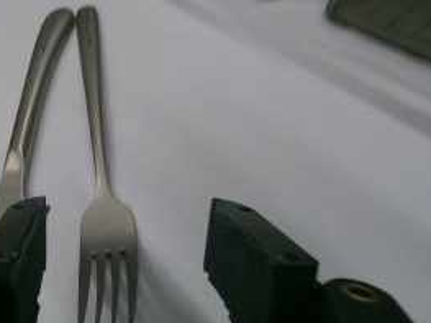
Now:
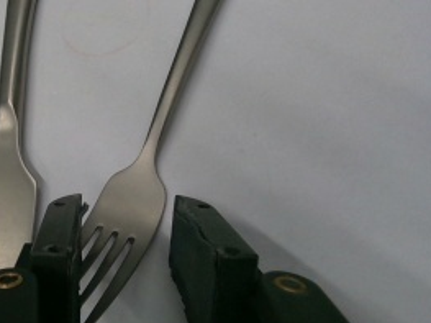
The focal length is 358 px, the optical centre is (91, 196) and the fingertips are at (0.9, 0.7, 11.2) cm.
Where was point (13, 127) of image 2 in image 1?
[20, 169]
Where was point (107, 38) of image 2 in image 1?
[108, 105]
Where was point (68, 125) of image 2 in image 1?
[67, 173]
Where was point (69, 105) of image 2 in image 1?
[70, 157]
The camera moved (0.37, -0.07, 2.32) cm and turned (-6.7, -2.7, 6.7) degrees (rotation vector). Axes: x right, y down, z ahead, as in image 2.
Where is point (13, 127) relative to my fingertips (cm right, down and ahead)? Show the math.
Same point in image 1: (20, 169)
Lens distortion: small
Without the rotation = (20, 169) rotated by (6.7, 2.7, -6.7) degrees = (31, 134)
Shift in x = 31 - 13 = 18 px
Pixels from centre = 31 - 91 = -60 px
Depth = (focal length × move right - pixels from centre × move ahead) / shift = (358 × 0.37 - (-60) × 2.32) / 18 = (132.46 - (-139.2)) / 18 = 271.66 / 18 = 15.1 cm
Right of the camera = (x - centre x) × depth / focal length = (13 - 91) × 15.1 / 358 = -3.3 cm
Down from the camera = (y - centre y) × depth / focal length = (127 - 196) × 15.1 / 358 = -2.9 cm
Offset = (right, down, depth) - fingertips = (-3.3, -2.9, 15.1) - (0.9, 0.7, 11.2) = (-4.2, -3.6, 3.9) cm
Between the fingers? no
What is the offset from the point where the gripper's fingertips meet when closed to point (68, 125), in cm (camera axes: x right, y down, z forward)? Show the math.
Same point in image 1: (67, 173)
Lens distortion: small
Without the rotation = (67, 173) rotated by (6.7, 2.7, -6.7) degrees = (79, 133)
Shift in x = 79 - 68 = 11 px
Pixels from centre = 79 - 91 = -12 px
Depth = (focal length × move right - pixels from centre × move ahead) / shift = (358 × 0.37 - (-12) × 2.32) / 11 = (132.46 - (-27.84)) / 11 = 160.3 / 11 = 14.6 cm
Right of the camera = (x - centre x) × depth / focal length = (68 - 91) × 14.6 / 358 = -0.9 cm
Down from the camera = (y - centre y) × depth / focal length = (125 - 196) × 14.6 / 358 = -2.9 cm
Offset = (right, down, depth) - fingertips = (-0.9, -2.9, 14.6) - (0.9, 0.7, 11.2) = (-1.8, -3.6, 3.4) cm
Between the fingers? no
